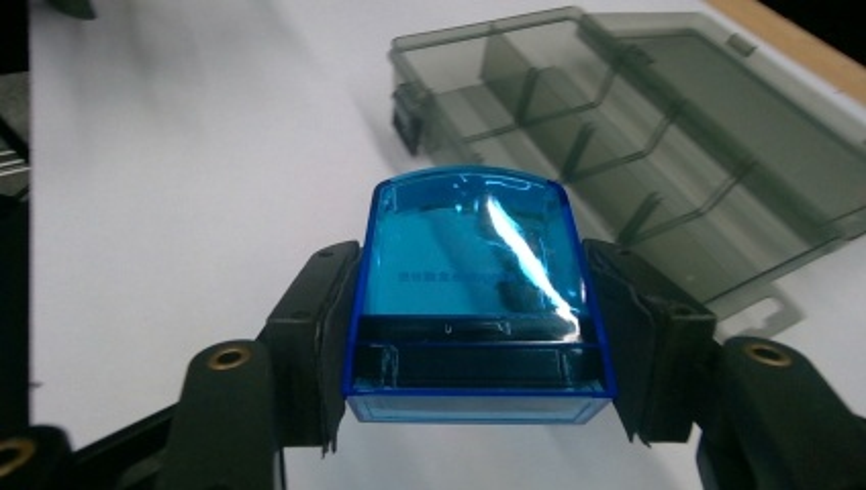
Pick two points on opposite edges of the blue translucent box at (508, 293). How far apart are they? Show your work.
Actual size: about 4.6 cm
Endpoints: (356, 293), (591, 293)
Apparent size = 591 - 356 = 235 px
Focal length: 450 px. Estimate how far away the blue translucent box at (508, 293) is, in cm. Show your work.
Distance from the camera = focal length * actual size / apparent size = 450 * 4.6 / 235 = 8.8 cm
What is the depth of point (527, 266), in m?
0.090
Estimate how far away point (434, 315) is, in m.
0.084
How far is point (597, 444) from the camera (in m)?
0.172
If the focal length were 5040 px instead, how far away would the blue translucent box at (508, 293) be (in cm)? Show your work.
Distance from the camera = focal length * actual size / apparent size = 5040 * 4.6 / 235 = 98.7 cm
